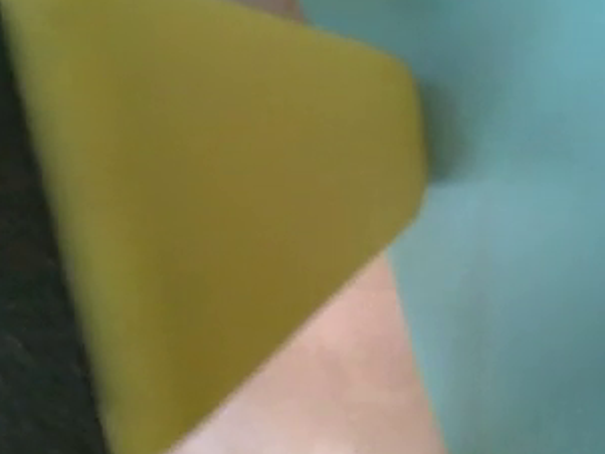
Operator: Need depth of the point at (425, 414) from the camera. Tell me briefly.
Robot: About 3.6 inches.
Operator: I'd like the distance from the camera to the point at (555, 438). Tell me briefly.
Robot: 3.0 inches or so.
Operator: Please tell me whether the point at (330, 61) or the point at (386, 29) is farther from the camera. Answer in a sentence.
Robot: The point at (386, 29) is more distant.
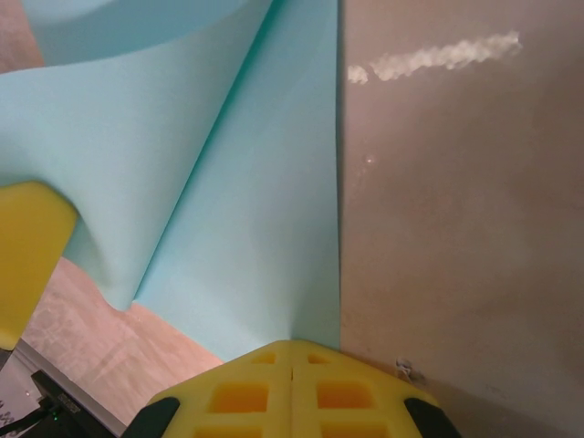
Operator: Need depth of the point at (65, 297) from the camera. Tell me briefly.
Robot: About 8.3 inches.
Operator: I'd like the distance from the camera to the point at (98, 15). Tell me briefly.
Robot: 3.3 inches or so.
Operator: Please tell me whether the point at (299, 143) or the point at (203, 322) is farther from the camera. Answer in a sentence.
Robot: The point at (203, 322) is more distant.
